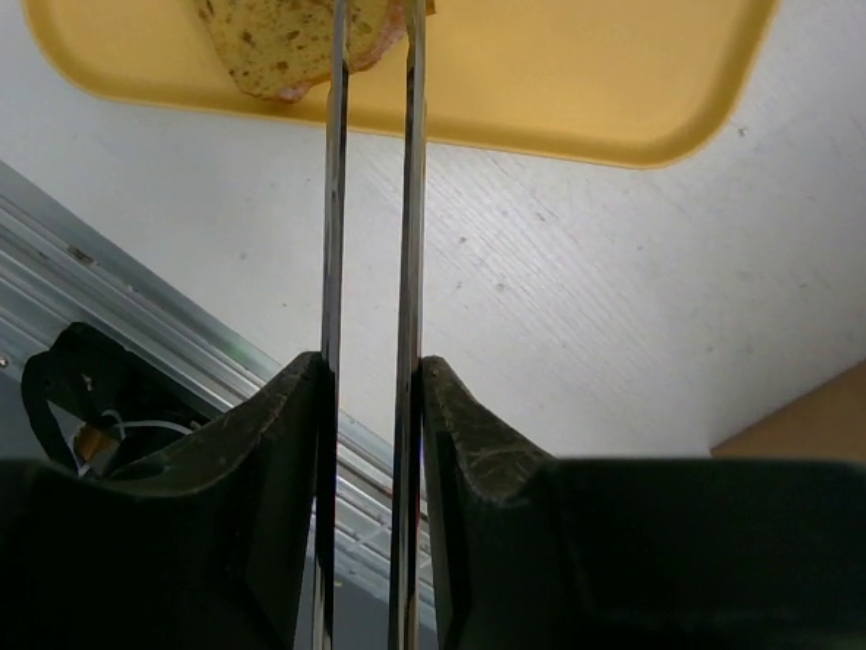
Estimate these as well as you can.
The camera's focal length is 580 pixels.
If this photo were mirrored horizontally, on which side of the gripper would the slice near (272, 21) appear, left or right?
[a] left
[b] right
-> [b] right
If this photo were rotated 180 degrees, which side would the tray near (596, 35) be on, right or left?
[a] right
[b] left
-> [b] left
